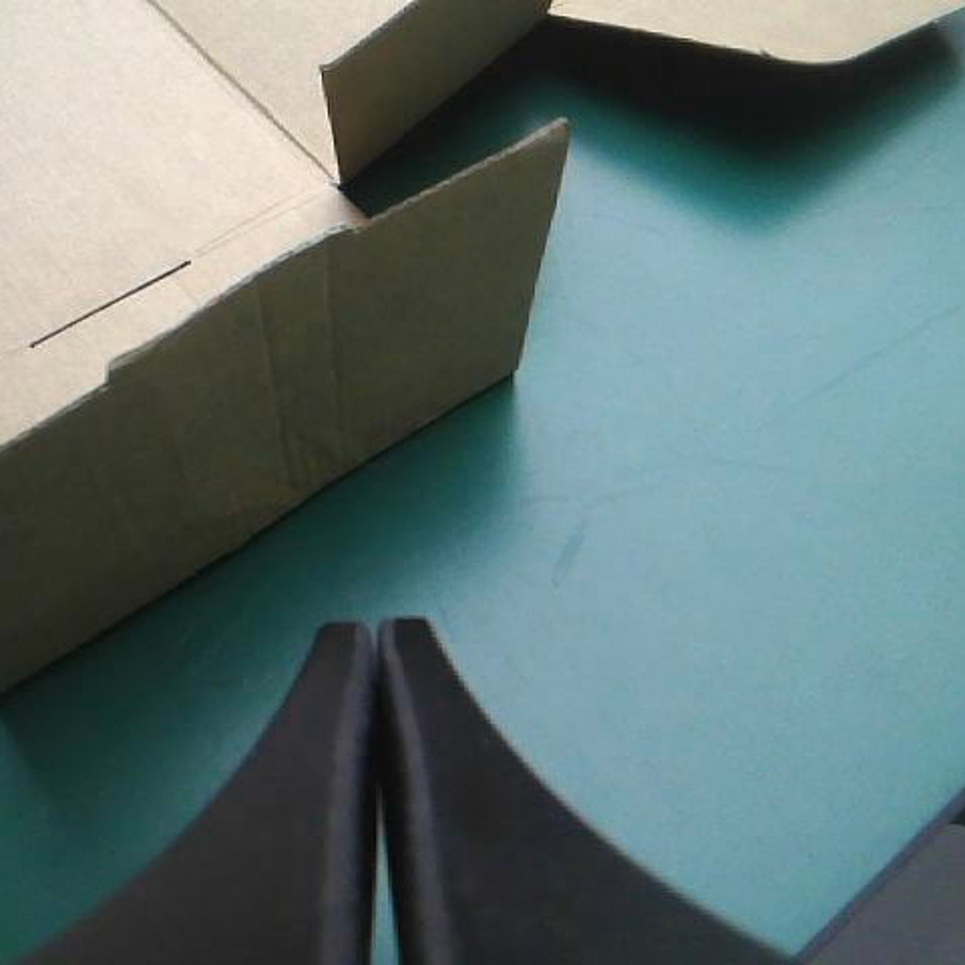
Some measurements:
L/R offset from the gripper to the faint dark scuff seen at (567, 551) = right 57 mm
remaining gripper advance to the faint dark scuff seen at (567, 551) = 148 mm
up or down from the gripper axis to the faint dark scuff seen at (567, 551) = down
